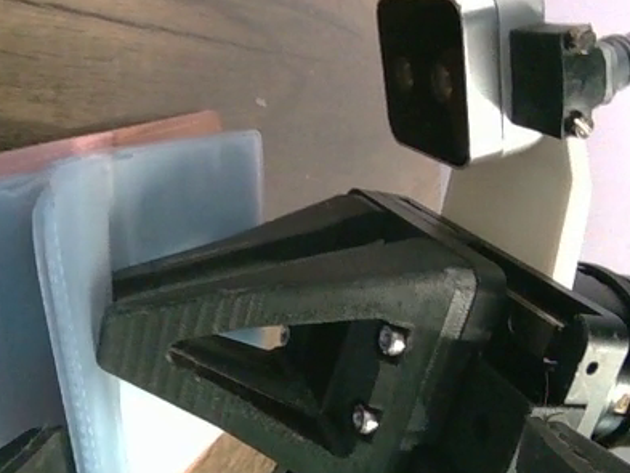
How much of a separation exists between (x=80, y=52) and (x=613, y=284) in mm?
163

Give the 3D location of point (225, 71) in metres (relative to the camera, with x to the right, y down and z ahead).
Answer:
(-0.031, -0.057, 0.215)

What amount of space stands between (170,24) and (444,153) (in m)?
0.09

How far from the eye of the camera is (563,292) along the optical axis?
0.14 m

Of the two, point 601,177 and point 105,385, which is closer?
point 105,385

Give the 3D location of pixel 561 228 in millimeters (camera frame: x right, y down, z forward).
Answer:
(60, -2, 154)

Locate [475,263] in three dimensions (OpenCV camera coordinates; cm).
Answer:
(3.6, 0.6, 14.1)

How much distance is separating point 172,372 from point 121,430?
23 mm

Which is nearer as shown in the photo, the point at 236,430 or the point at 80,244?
the point at 80,244

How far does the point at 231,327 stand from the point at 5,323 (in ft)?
0.15

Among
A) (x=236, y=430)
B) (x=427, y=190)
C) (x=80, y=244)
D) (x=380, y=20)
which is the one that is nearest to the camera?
(x=80, y=244)

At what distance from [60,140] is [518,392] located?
4.52 inches

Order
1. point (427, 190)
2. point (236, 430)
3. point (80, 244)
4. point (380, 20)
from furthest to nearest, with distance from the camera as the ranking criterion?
point (427, 190) > point (380, 20) > point (236, 430) > point (80, 244)

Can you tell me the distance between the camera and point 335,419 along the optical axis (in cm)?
15.2

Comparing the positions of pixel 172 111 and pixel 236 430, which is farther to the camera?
pixel 172 111

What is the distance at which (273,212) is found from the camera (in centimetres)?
26.2

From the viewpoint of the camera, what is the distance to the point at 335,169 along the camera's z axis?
339 millimetres

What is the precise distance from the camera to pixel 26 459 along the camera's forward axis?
7.8 cm

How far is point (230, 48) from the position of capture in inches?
8.59

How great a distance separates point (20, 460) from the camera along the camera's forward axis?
0.08 meters

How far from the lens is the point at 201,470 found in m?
0.21

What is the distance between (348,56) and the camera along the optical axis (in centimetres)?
35.2

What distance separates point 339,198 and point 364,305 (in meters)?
0.06
